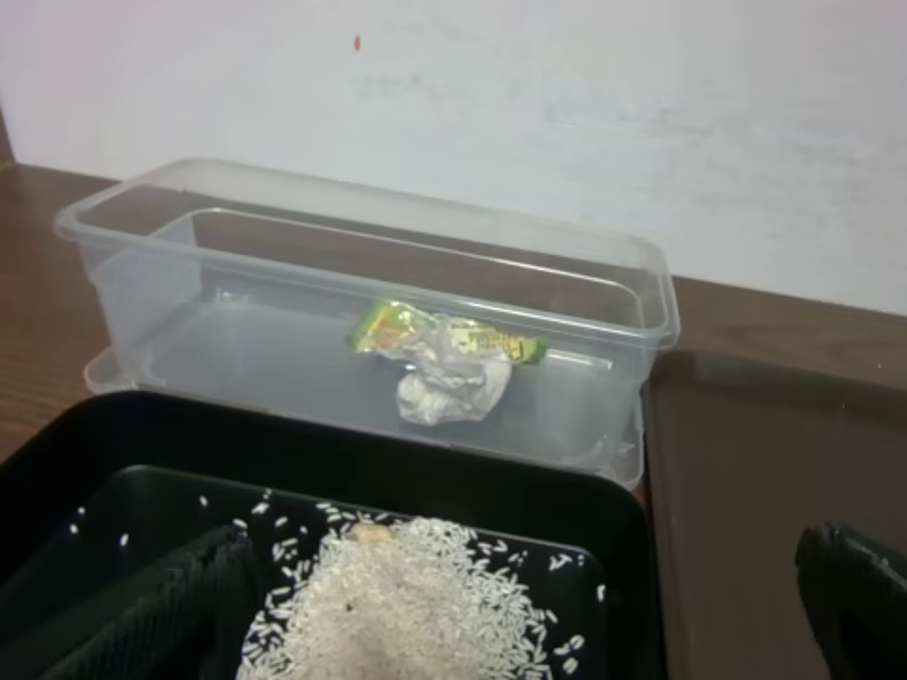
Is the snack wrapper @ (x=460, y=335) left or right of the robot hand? Left
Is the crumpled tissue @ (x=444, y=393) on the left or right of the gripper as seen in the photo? Left
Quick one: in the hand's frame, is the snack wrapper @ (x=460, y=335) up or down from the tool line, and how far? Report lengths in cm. Down: 5.9cm
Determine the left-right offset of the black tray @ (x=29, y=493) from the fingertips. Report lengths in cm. Left: 21.1cm
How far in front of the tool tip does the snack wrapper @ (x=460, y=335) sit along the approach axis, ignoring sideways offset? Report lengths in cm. Around 20.4cm
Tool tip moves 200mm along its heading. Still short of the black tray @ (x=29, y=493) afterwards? No
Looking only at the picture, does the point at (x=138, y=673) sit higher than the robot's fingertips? No
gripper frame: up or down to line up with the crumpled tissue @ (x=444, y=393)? Down
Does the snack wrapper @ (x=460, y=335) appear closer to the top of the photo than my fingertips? Yes
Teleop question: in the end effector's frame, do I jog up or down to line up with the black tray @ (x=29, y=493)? Down
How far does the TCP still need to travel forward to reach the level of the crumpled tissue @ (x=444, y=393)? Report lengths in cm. Around 21.7cm
